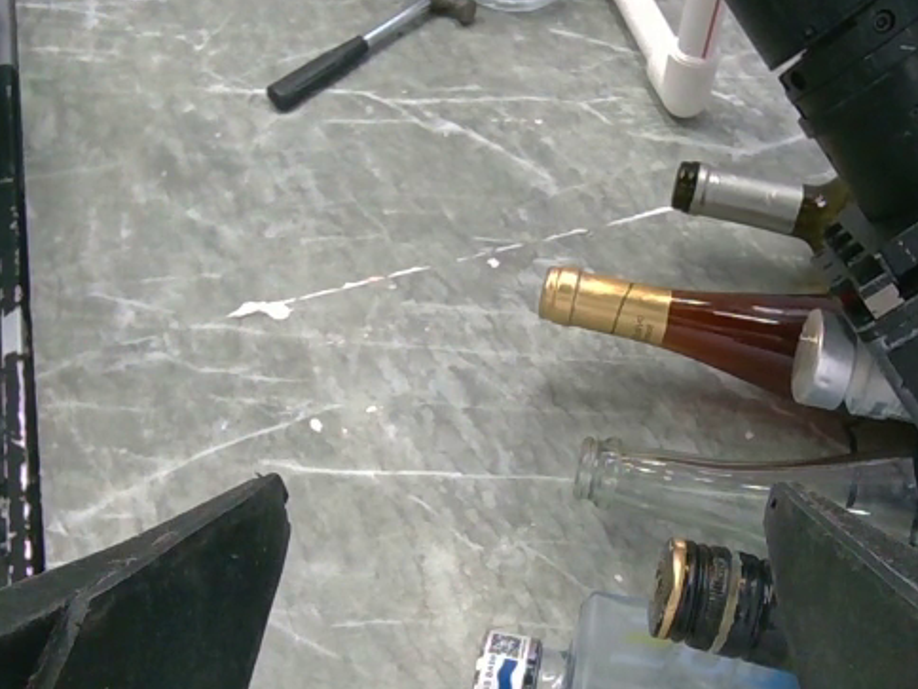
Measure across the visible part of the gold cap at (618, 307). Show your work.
True size ≈ 6.2 cm
Endpoints: (543, 290), (667, 319)
Size in pixels = √((667 − 543)² + (319 − 290)²) = 127 px
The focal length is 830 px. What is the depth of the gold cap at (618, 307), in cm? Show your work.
Distance from the camera = focal length × true size / size in pixels = 830 × 6.2 / 127 = 40.5 cm
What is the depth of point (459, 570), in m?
0.39
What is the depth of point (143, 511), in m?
0.40
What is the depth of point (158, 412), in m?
0.42
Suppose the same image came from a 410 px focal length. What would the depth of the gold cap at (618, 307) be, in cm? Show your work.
Distance from the camera = focal length × true size / size in pixels = 410 × 6.2 / 127 = 20.0 cm
